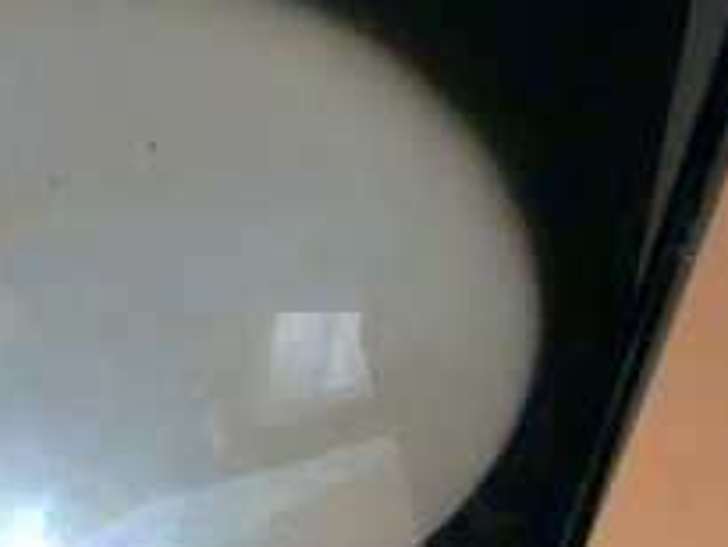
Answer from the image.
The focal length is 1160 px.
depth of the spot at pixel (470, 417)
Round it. About 8 centimeters
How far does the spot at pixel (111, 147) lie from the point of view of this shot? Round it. About 6 centimeters
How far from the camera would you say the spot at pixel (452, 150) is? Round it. About 7 centimeters
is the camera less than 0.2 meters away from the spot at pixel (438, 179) Yes
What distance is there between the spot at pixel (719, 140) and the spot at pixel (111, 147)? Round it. About 3 centimeters
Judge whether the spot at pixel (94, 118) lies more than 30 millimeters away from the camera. Yes
